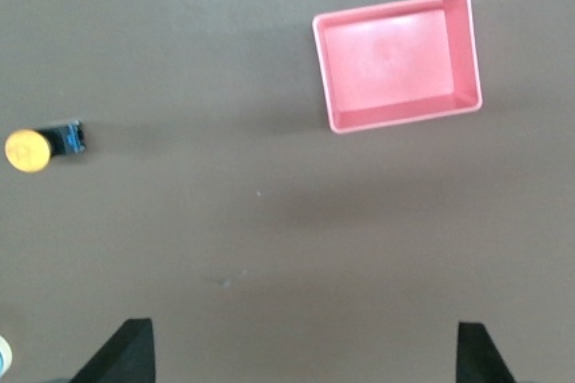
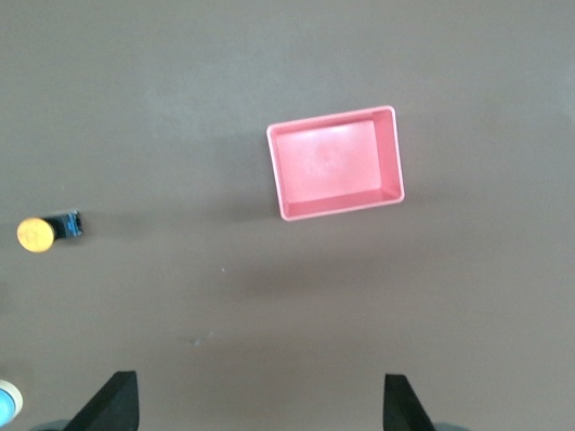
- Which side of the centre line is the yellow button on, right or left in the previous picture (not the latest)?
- Left
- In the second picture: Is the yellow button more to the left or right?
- Left
